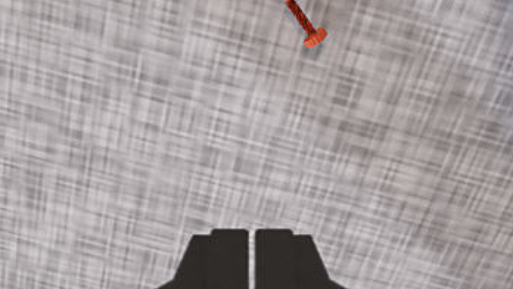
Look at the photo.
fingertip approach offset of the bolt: 19.8 centimeters
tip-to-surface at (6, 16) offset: 12.5 centimeters to the left, then 0.8 centimeters up, then 22.0 centimeters forward
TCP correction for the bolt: 2.6 centimeters to the right, then 0.8 centimeters up
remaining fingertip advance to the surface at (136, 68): 21.5 centimeters
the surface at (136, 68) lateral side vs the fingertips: Left
